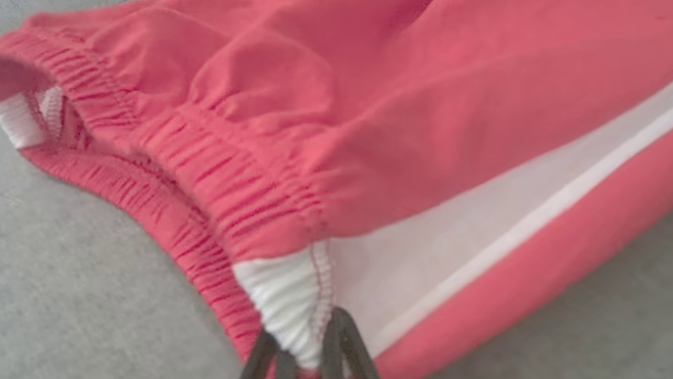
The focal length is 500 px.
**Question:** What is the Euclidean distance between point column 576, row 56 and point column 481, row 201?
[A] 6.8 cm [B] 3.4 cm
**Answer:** A

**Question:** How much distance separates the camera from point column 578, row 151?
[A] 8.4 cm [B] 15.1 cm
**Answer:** B

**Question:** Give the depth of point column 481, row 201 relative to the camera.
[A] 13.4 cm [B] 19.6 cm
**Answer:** A

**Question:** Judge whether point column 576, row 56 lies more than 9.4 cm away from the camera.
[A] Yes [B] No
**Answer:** A

